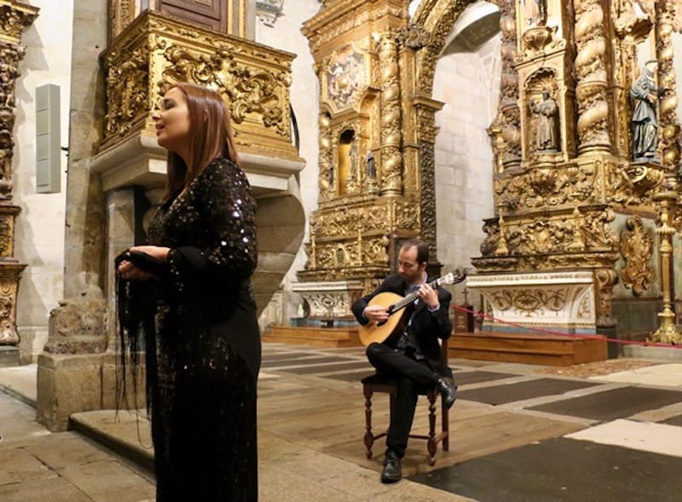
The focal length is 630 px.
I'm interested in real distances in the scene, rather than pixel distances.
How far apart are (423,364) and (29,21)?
366 inches

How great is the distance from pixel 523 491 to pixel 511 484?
0.10 m

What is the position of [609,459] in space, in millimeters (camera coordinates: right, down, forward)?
(1377, 1073, 3246)

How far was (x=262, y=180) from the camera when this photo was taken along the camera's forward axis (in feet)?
14.5

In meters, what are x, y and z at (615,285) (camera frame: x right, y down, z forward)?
(4.02, 0.51, 9.25)

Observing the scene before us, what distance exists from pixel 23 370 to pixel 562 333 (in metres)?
7.24

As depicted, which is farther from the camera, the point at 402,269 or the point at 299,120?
the point at 299,120

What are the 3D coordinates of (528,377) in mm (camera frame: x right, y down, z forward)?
(1995, 1339, 6707)

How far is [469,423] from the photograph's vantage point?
167 inches

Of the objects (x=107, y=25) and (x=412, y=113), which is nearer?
(x=107, y=25)

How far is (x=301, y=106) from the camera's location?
1581 cm

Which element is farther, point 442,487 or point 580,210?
point 580,210

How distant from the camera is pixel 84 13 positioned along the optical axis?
15.9 feet

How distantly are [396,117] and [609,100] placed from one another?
528 cm

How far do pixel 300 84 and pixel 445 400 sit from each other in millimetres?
13730

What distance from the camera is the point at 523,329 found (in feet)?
31.6

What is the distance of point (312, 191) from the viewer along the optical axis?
15828mm

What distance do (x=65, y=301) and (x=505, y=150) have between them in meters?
8.59

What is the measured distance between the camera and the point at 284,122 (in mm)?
4711

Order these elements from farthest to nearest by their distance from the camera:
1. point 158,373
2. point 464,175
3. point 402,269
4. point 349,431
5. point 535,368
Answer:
point 464,175, point 535,368, point 349,431, point 402,269, point 158,373

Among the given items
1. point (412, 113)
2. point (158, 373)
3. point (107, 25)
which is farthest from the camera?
point (412, 113)

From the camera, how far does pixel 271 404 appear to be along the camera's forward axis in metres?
5.05

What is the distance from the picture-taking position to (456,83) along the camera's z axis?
58.3 ft
